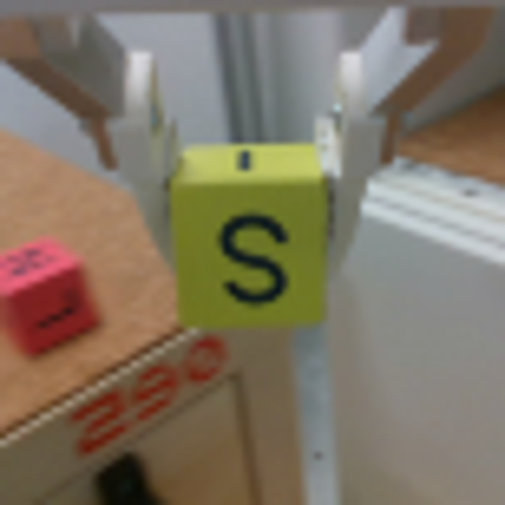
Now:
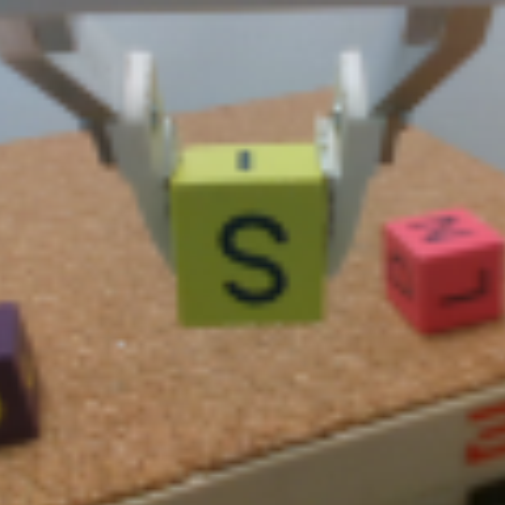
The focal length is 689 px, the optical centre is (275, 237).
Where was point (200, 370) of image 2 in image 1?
out of view
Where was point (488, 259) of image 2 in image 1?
[70, 280]
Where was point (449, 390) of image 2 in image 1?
[49, 401]
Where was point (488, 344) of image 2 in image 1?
[86, 351]
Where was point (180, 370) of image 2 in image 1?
out of view
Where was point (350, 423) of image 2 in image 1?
out of view
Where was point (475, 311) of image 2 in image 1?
[73, 325]
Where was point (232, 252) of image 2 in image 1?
moved
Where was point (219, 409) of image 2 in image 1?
out of view
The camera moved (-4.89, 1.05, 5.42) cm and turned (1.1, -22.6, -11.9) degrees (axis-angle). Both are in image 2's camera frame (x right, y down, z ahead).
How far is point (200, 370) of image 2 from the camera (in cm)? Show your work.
In image 1: out of view, so can't triangulate
Estimated depth: about 25.6 cm
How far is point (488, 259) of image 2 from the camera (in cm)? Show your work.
In image 1: (70, 280)
Lens distortion: small
Corrected for the turn = (70, 280) rotated by (-1.1, 22.6, 11.9) degrees = (340, 278)
Disparity in x = 340 - 488 = -148 px
Pixels from centre = 340 - 275 = 65 px
Depth = (focal length * move right - pixels from centre * move ahead) / disparity = (689 * (-4.89) - 65 * 5.42) / (-148) = (-3369.21 - 352.3) / (-148) = -3721.51 / (-148) = 25.1 cm
